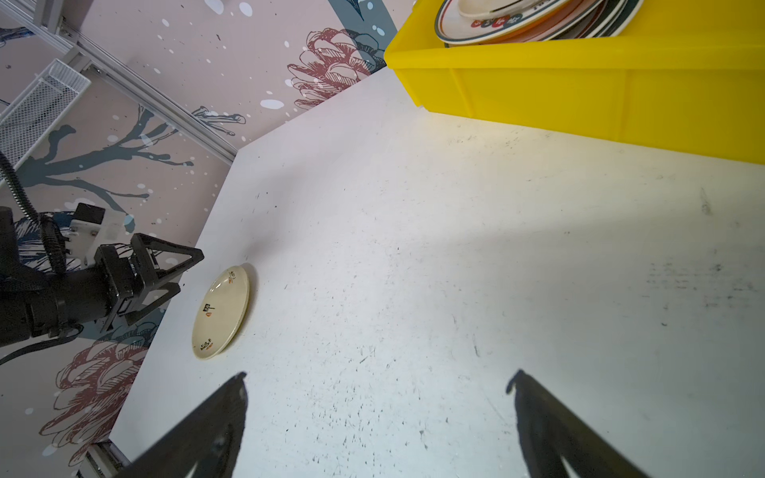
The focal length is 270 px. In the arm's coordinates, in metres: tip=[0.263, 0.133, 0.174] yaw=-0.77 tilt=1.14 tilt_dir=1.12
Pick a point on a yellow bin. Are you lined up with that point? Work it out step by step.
Yellow bin: at (665, 87)
Going straight down, the gripper lands at: (498, 409)
Gap right in the image ≈ 0.158 m
Gap up in the image ≈ 0.163 m
Image right, in the arm's axes = (cos(yaw), sin(yaw)) = (cos(-0.77), sin(-0.77)) = (0.718, -0.696)
Image up, in the arm's axes = (-sin(yaw), cos(yaw)) = (0.696, 0.718)
Move = gap right * image right + gap up * image up = 0.158 * (0.718, -0.696) + 0.163 * (0.696, 0.718) = (0.227, 0.007) m
New position = tip + move = (0.263, 0.133) + (0.227, 0.007) = (0.490, 0.140) m
Distance to move = sqrt(0.227^2 + 0.007^2) = 0.227 m
Lined up (within 0.02 m)? 0.227 >= 0.02, so no
